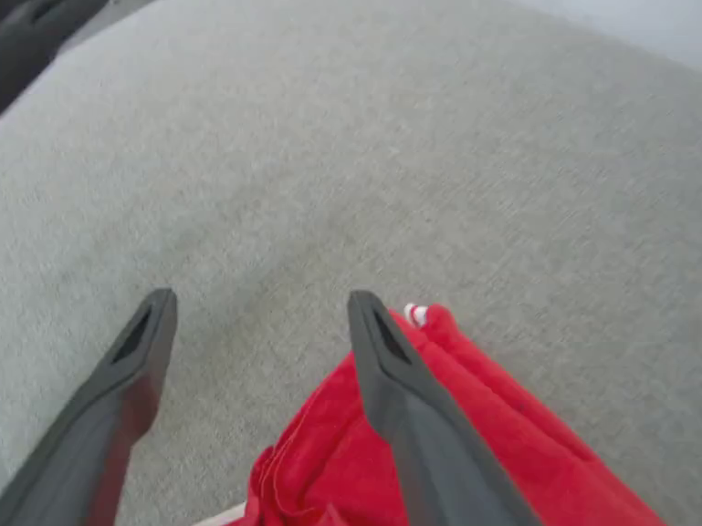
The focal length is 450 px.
<question>Could you estimate how far pixel column 277, row 301 is from the camera? Reply in plain English.</question>
<answer>The depth is 21.3 cm.</answer>
<question>Between pixel column 122, row 376 and pixel column 443, row 123, how much farther out is the latter? Reply in plain English.</question>
<answer>My estimate is 19.2 cm.</answer>
<question>Camera distance of pixel column 54, row 447? Reply in plain English.</question>
<answer>That's 6.1 cm.</answer>
<question>Which of these two is further from the camera: pixel column 80, row 484, pixel column 454, row 18? Reply in plain English.</question>
<answer>Looks like pixel column 454, row 18.</answer>
<question>Find the distance between pixel column 218, row 306 and the camera. Reply in plain English.</question>
<answer>Somewhere near 21.4 cm.</answer>
